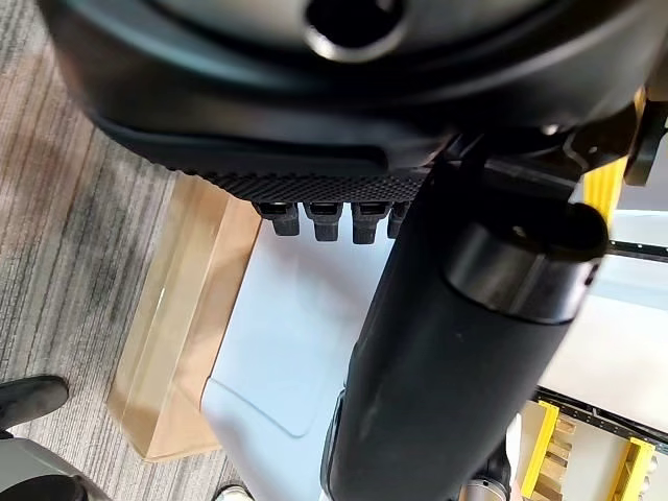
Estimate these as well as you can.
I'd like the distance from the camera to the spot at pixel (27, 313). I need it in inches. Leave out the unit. 17.2
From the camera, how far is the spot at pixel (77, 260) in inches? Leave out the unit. 18.2
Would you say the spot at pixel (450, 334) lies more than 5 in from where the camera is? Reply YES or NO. NO
